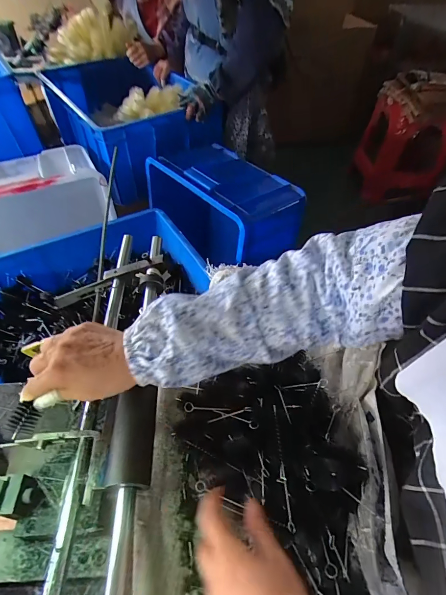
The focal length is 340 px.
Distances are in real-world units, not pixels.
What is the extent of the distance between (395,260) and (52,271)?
83.6 centimetres

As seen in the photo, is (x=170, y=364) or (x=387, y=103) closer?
(x=170, y=364)

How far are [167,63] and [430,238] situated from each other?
117.4 cm

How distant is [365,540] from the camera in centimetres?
28.9

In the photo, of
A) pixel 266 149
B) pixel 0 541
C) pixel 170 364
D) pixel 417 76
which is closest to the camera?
pixel 170 364

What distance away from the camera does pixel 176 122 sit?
948 millimetres

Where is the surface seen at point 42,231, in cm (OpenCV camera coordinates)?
(-64.4, -23.7, 120.8)

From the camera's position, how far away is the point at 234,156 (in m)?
0.98

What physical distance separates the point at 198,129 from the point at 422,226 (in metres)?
0.89

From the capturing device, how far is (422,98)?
1528mm

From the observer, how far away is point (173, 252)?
3.000 ft

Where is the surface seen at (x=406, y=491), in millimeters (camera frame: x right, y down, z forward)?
(131, 139, 241)

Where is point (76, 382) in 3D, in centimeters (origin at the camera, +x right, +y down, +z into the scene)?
(-13.2, 7.7, 30.5)

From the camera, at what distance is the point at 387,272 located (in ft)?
0.82

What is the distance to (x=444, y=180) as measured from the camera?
2262 mm

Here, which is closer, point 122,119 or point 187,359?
point 187,359

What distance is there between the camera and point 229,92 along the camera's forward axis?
0.93 meters

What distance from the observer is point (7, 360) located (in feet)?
2.25

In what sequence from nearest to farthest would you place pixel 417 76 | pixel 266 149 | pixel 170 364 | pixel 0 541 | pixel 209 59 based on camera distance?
pixel 170 364, pixel 0 541, pixel 209 59, pixel 266 149, pixel 417 76

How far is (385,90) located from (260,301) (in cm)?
190.7

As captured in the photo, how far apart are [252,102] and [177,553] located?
1.14m

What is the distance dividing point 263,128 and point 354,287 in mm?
1026

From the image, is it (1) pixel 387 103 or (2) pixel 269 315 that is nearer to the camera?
(2) pixel 269 315
